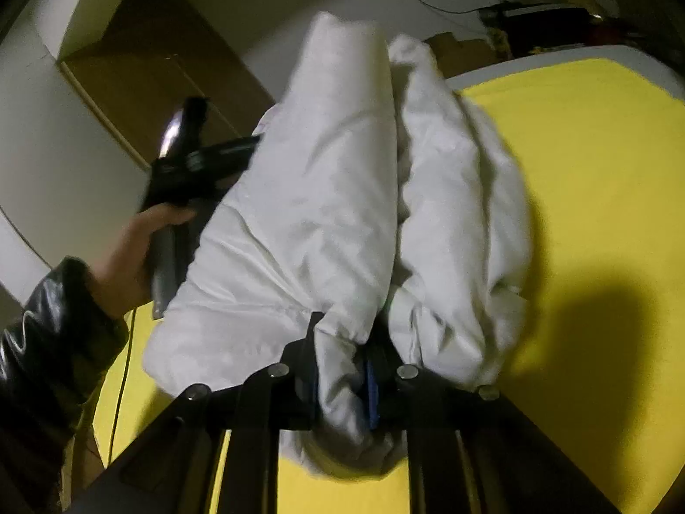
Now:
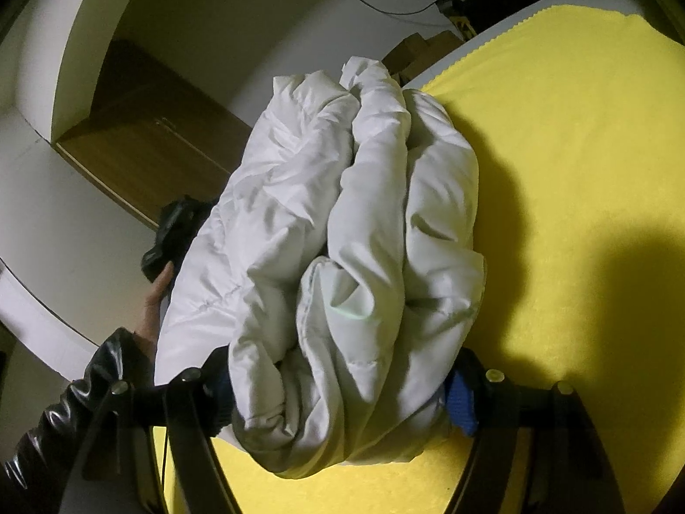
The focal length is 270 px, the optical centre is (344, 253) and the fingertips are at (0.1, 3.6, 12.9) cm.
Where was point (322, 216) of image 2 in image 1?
[393, 237]
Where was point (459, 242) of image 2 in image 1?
[517, 290]
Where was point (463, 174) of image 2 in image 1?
[527, 222]
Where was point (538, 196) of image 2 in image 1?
[560, 239]
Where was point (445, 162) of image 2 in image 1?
[514, 205]
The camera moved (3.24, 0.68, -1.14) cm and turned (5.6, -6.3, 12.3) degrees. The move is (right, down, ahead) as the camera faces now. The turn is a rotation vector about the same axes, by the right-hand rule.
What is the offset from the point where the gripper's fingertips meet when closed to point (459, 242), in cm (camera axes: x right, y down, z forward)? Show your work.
Same point in image 1: (517, 290)
Lens distortion: too large to triangulate
Depth ≈ 11.1 cm
Right of the camera ≈ 5.0 cm
Down from the camera ≈ -0.5 cm
Offset = (right, down, depth) - fingertips = (5.0, -0.5, 11.1) - (0.1, 3.6, 12.9) = (4.9, -4.1, -1.8) cm
Between the fingers? no
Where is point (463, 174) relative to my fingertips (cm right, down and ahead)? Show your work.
Same point in image 1: (527, 222)
Lens distortion: too large to triangulate
Depth ≈ 12.7 cm
Right of the camera ≈ 6.2 cm
Down from the camera ≈ -4.1 cm
Offset = (right, down, depth) - fingertips = (6.2, -4.1, 12.7) - (0.1, 3.6, 12.9) = (6.1, -7.7, -0.2) cm
Between the fingers? no
